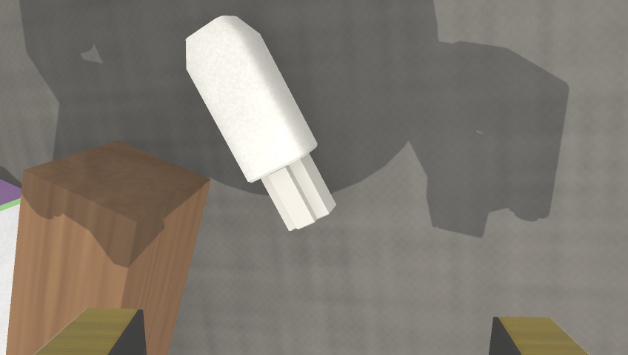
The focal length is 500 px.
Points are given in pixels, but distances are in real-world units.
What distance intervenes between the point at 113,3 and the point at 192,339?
10.0cm

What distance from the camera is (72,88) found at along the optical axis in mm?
143

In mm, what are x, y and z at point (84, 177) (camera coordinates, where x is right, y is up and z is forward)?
(-54, 0, 118)

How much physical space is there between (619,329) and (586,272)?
0.016m

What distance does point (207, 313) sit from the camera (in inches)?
5.95

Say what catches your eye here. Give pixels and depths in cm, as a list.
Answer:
- plug (258,117): 11.3 cm
- block (103,242): 11.2 cm

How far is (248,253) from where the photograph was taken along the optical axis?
0.463 ft

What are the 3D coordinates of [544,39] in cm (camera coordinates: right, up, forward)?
(4.8, 2.9, 10.5)

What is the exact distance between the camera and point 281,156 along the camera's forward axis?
0.114m

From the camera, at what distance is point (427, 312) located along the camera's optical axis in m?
0.130

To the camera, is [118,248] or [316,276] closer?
[118,248]

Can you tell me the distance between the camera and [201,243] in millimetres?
145

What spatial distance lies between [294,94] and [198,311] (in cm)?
7.4

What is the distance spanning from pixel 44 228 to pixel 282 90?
0.064 m

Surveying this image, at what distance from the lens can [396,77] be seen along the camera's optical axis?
11.6cm

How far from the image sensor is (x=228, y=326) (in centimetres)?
15.0

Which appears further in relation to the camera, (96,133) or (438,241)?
(96,133)

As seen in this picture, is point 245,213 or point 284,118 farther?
point 245,213
